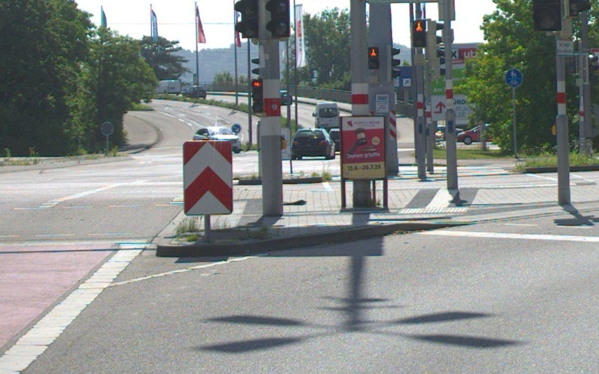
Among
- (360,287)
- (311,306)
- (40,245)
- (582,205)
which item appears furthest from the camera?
(582,205)

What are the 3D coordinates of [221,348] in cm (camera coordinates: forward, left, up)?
(1286, 52, -106)

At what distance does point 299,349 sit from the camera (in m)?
12.6

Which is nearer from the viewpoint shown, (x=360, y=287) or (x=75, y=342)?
(x=75, y=342)

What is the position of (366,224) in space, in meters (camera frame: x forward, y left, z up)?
(23.52, -0.81, -0.46)

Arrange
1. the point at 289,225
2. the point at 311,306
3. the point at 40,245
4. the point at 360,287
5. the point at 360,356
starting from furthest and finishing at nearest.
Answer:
the point at 289,225 > the point at 40,245 > the point at 360,287 > the point at 311,306 > the point at 360,356

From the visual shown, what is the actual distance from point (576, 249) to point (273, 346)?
26.2ft

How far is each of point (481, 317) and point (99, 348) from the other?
3.01m

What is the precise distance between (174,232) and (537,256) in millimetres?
5854

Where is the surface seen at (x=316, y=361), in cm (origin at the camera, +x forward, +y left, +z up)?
(1208, -11, -107)

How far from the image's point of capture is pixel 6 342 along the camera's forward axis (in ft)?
43.2

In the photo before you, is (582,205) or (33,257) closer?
(33,257)

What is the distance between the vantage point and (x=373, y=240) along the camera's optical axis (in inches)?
852

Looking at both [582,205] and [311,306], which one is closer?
[311,306]

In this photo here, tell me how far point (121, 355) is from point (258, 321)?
195 centimetres

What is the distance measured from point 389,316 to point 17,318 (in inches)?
110

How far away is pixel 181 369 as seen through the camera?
465 inches

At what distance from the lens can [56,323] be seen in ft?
46.9

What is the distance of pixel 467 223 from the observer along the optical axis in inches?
938

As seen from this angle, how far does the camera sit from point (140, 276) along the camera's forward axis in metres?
18.0

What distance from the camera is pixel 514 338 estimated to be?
13128 millimetres

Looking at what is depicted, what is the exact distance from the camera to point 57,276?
59.2ft

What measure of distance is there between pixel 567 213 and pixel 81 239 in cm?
641
